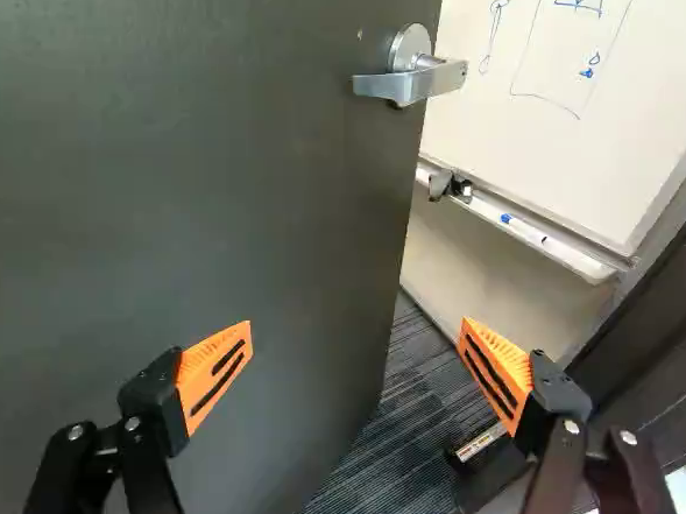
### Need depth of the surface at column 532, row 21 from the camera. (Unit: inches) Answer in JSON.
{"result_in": 21.9}

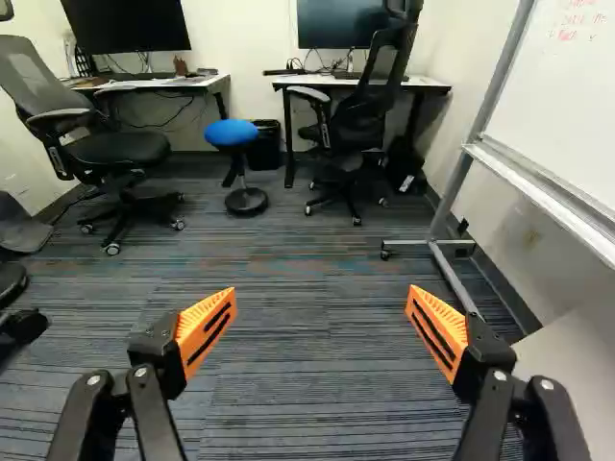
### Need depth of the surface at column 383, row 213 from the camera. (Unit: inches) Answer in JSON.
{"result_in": 68.8}

